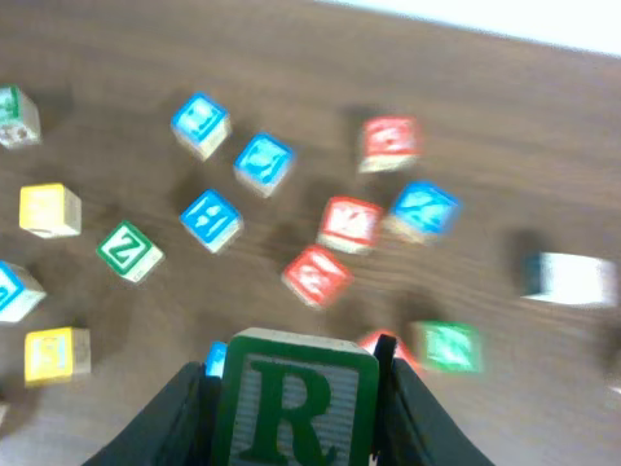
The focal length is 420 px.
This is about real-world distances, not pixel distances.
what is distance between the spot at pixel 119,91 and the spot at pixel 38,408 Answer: 0.246 metres.
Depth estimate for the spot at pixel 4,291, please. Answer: 0.255 metres.
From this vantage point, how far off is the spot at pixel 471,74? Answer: 0.361 metres.
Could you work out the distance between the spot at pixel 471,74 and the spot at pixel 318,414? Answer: 0.353 metres.
